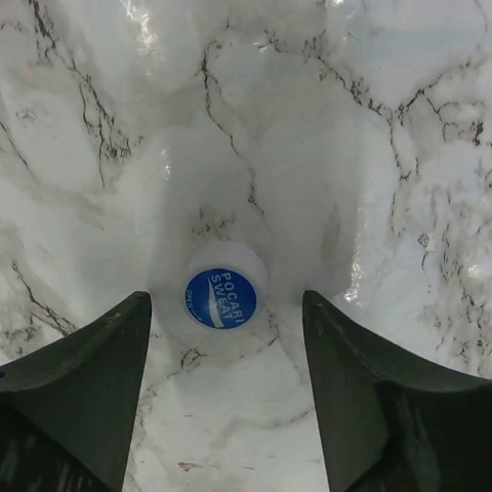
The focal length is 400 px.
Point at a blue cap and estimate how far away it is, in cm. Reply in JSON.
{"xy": [219, 296], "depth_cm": 13.6}
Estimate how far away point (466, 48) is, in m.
0.112
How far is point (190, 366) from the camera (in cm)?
17.1
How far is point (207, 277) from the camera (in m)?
0.134
